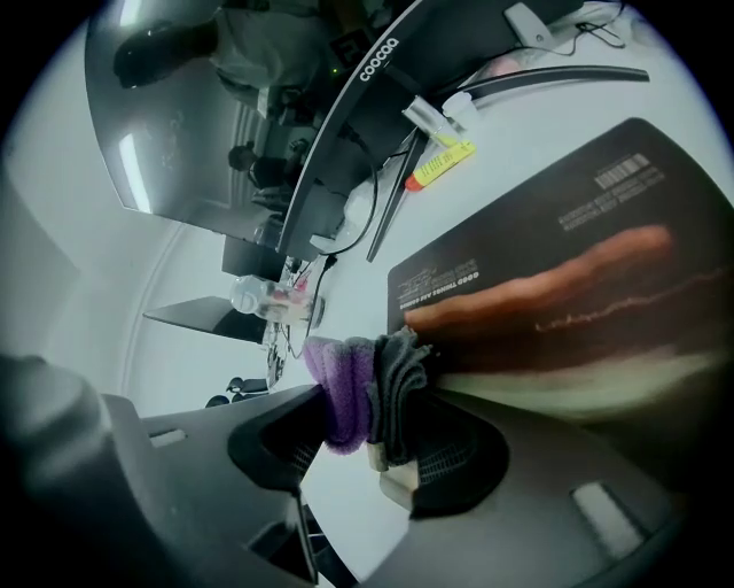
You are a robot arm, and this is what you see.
**which one closer to camera, the surface at [374, 397] or the surface at [380, 156]?
a: the surface at [380, 156] b: the surface at [374, 397]**
b

**For this photo, is the surface at [317, 291] or the surface at [429, 169] closer to the camera?
a: the surface at [317, 291] b: the surface at [429, 169]**
b

**Distance, the surface at [210, 326] to the surface at [380, 156]?
a: 561 mm b: 140 mm c: 280 mm**
a

**Could you estimate how far the surface at [421, 244] is from the camera?
a: 278 mm b: 150 mm**
b

**What is the direct line distance between the surface at [317, 291] and the surface at [429, 169]?
a: 104 mm b: 64 mm c: 170 mm d: 276 mm**
d

**For this photo, is the surface at [466, 165] or the surface at [210, 326] closer to the camera?
a: the surface at [466, 165] b: the surface at [210, 326]**
a

**Q: distance between the surface at [466, 165] and the surface at [421, 244]?
a: 246 mm b: 143 mm c: 84 mm**
c

